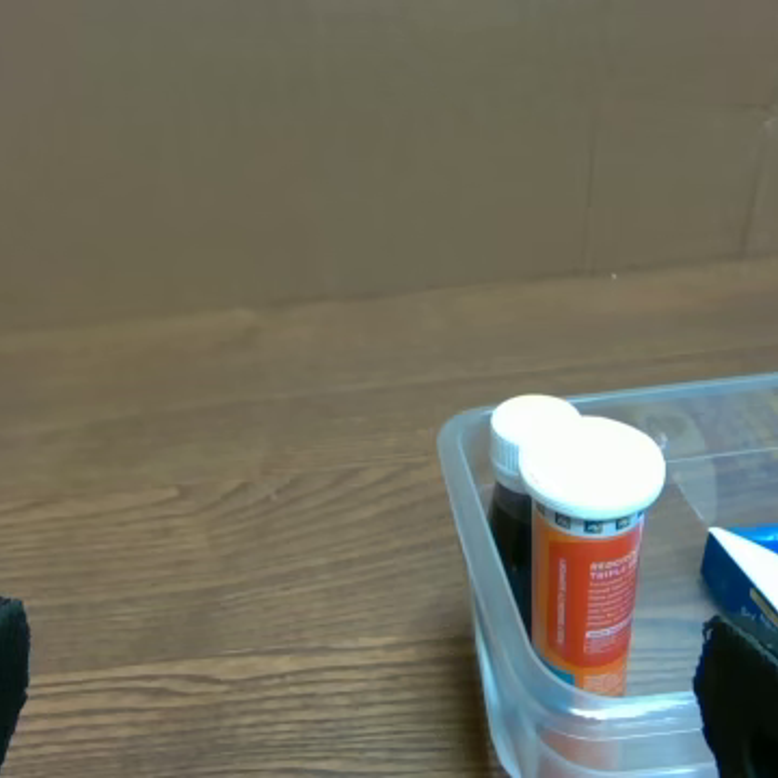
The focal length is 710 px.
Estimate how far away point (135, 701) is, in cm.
28.0
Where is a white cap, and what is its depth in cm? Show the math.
Position in the image: (597, 465)
Edges: (521, 467), (664, 467)
Size in the image = 664 - 521 = 143 px
Physical size ≈ 3.2 cm
Distance from the camera = focal length × physical size / size in the image = 710 × 3.2 / 143 = 15.9 cm
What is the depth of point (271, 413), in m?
0.460
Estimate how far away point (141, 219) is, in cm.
57.6
